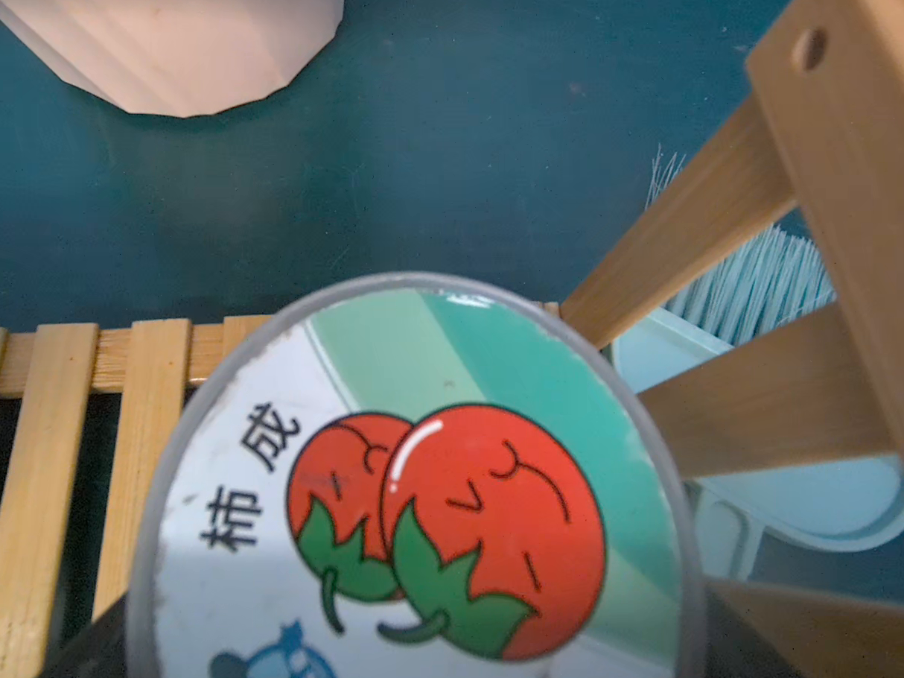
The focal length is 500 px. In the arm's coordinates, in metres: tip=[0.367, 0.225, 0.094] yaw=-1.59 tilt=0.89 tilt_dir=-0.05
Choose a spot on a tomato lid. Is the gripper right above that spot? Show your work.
Tomato lid: at (418, 591)
Going straight down, the gripper lands at: (399, 595)
Gap right in the picture ≈ 0.001 m
Gap up in the picture ≈ 0.002 m
Picture right, in the arm's axes = (cos(yaw), sin(yaw)) = (cos(-1.59), sin(-1.59)) = (-0.019, -1.000)
Picture up, in the arm's axes = (-sin(yaw), cos(yaw)) = (1.000, -0.019)
Move = gap right × picture right + gap up × picture up = 0.001 × (-0.019, -1.000) + 0.002 × (1.000, -0.019) = (0.002, -0.001) m
Goal = tip + move = (0.367, 0.225) + (0.002, -0.001) = (0.369, 0.224) m
Length of the move = √(0.002² + (-0.001)²) = 0.002 m
Lined up (within 0.02 m)? 0.002 < 0.02, so yes
